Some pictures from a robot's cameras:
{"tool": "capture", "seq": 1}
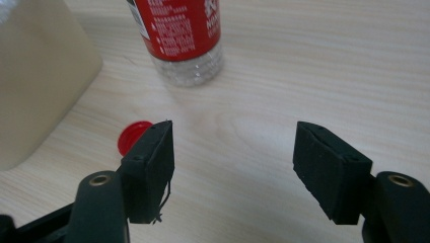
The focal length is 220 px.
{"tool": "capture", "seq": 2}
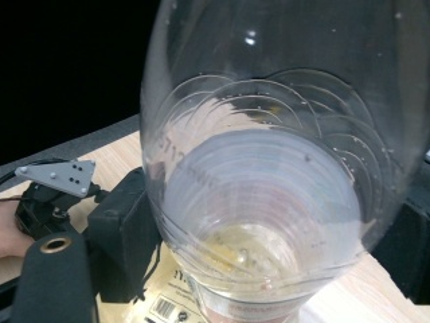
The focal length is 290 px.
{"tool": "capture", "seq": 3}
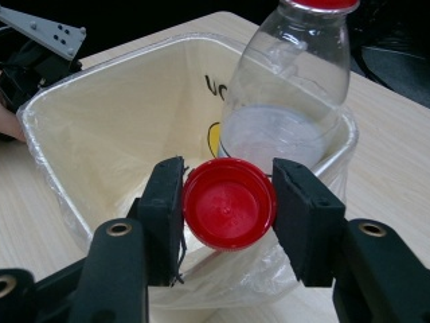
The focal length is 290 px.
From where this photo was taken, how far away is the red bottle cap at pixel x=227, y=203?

about 9.6 centimetres

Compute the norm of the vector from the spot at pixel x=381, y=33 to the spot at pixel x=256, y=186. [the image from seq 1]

about 19.1 centimetres

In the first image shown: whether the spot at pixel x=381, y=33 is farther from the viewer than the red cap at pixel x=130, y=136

yep

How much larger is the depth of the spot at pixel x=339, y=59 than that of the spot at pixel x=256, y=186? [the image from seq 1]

about 4.9 centimetres

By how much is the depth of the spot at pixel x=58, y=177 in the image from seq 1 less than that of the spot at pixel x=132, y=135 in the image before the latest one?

42.5 centimetres

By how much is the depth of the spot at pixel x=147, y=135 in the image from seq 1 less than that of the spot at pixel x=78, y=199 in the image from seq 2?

27.6 centimetres

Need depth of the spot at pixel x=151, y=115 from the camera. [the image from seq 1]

about 19.0 centimetres

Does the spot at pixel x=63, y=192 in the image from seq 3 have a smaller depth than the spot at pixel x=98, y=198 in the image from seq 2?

yep

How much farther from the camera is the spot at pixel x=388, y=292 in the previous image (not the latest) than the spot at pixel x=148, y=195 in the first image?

30.4 centimetres

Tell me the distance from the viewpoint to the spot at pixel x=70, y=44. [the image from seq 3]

about 27.7 centimetres

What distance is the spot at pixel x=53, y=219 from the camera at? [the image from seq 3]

about 28.3 centimetres

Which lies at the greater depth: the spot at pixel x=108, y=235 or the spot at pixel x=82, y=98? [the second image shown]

the spot at pixel x=82, y=98

